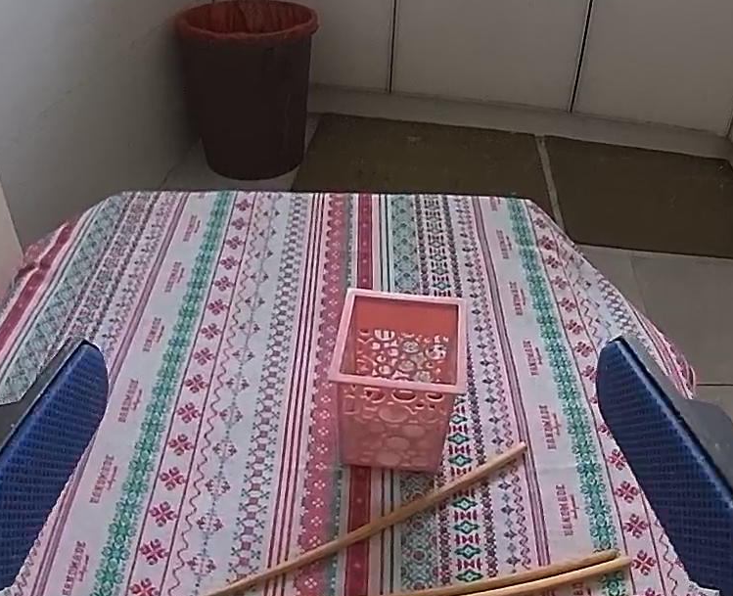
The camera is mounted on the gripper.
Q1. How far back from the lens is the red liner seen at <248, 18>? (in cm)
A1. Approx. 108.2 cm

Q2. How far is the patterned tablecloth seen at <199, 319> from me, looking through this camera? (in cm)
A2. Approx. 48.9 cm

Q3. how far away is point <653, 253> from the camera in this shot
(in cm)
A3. Approx. 98.5 cm

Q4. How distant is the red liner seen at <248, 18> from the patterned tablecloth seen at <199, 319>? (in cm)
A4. Approx. 82.5 cm

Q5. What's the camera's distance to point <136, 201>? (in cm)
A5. Approx. 60.5 cm

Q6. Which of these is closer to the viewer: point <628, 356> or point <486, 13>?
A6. Point <628, 356>

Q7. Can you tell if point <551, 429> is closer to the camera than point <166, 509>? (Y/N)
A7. N

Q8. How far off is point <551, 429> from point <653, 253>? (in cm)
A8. Approx. 69.3 cm

